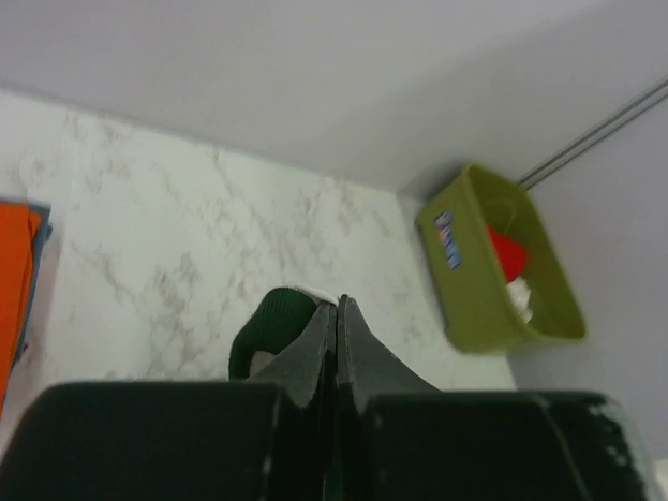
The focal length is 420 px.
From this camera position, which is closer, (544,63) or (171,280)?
(171,280)

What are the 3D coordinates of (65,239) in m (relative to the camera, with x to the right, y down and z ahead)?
(-0.337, -0.013, 0.530)

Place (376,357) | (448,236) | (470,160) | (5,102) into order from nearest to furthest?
1. (376,357)
2. (5,102)
3. (448,236)
4. (470,160)

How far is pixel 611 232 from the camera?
82.2cm

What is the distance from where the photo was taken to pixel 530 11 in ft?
1.96

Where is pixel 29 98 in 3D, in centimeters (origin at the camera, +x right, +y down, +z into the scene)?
(-42.8, -21.4, 59.4)

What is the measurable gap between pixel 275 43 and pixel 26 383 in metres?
0.51

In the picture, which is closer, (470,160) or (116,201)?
(116,201)

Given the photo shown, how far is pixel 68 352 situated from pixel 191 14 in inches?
17.11

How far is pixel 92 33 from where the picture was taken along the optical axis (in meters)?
0.54

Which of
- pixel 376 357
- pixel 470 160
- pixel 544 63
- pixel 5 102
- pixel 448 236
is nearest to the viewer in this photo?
pixel 376 357

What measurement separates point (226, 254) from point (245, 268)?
35mm

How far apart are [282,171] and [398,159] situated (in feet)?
0.78

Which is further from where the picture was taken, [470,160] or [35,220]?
[470,160]

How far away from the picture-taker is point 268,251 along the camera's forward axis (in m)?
0.69

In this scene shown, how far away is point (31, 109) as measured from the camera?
1.925 feet

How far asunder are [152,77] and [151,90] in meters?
0.02

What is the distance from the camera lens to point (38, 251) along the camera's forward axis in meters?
0.42

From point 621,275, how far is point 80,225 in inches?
36.40

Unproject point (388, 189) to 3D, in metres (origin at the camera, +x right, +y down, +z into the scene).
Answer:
(0.122, -0.136, 0.940)

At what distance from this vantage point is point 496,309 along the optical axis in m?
0.72

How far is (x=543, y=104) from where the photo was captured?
2.536 ft

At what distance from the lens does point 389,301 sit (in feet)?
2.58
